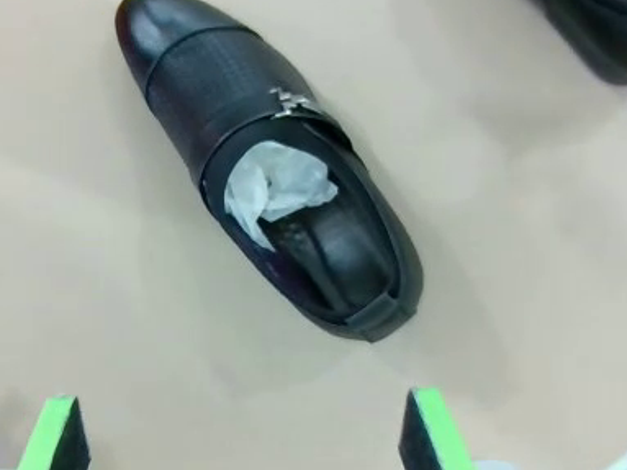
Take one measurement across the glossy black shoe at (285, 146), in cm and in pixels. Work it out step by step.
Actual span: about 7.8 cm
Edge pixels: (204, 200), (330, 117)
Apparent span = sqrt((330 - 204)^2 + (200 - 117)^2) = 151 px
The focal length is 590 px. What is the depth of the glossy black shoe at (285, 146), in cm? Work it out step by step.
Distance from the camera = focal length * actual span / apparent span = 590 * 7.8 / 151 = 30.5 cm
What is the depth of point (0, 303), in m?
0.441
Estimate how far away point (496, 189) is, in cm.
34.7
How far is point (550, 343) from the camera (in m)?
0.336
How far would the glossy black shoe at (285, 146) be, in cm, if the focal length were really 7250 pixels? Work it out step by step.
Distance from the camera = focal length * actual span / apparent span = 7250 * 7.8 / 151 = 374.5 cm
